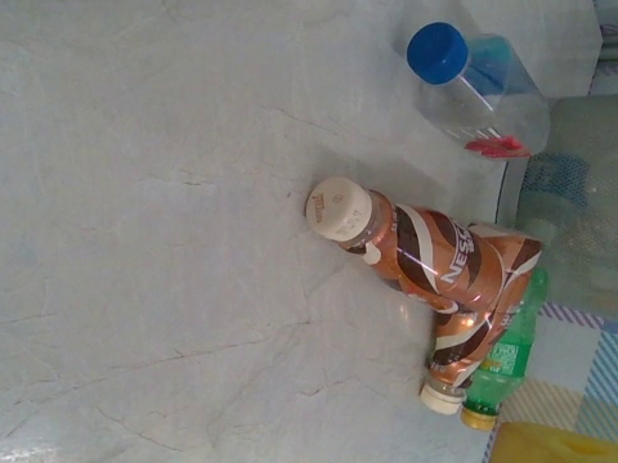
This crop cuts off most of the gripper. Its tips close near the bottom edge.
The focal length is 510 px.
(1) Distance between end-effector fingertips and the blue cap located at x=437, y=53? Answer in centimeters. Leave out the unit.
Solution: 26.9
